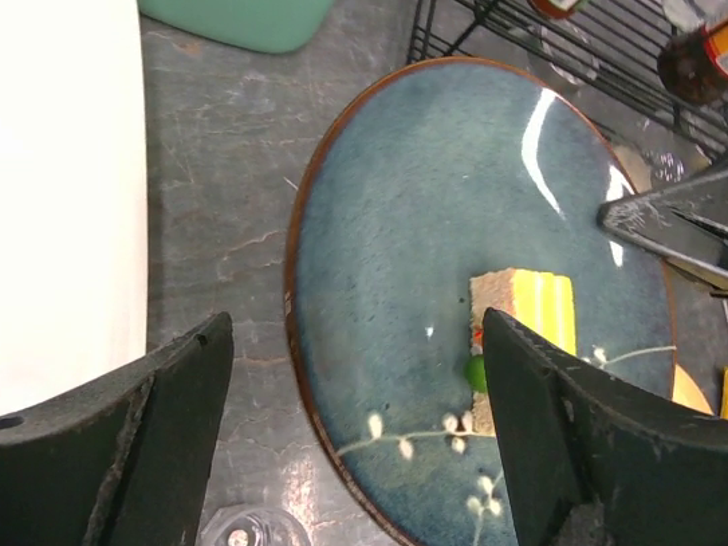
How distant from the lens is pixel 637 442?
0.067m

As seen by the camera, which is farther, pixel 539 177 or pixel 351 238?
pixel 539 177

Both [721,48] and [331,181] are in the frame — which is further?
[721,48]

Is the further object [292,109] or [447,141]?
[292,109]

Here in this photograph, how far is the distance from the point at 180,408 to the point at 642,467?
8.3cm

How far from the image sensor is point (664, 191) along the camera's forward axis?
0.262 metres

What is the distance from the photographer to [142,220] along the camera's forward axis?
308 mm

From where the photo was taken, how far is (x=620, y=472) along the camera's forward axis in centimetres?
7.1

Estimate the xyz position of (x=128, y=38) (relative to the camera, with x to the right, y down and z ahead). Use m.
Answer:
(-0.152, -0.151, 0.331)

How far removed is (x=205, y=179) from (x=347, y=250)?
0.268 meters

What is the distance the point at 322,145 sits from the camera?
17.9 centimetres

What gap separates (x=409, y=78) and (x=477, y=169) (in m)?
0.051

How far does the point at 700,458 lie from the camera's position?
0.054 meters

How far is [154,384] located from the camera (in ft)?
0.314

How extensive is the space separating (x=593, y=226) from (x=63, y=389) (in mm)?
335

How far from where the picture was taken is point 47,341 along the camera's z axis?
0.342 meters

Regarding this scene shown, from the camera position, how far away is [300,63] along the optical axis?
1.555 feet

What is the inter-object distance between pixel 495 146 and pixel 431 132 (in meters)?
0.040

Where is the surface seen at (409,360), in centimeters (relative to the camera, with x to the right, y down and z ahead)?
(1.7, 3.2, 19.6)

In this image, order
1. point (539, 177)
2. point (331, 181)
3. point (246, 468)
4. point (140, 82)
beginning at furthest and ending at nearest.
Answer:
point (246, 468) > point (140, 82) > point (539, 177) > point (331, 181)

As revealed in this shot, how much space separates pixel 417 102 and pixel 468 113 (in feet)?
0.096

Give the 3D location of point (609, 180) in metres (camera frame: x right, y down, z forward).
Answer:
(0.126, -0.047, 0.266)

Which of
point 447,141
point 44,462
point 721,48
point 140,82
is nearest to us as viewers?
point 44,462
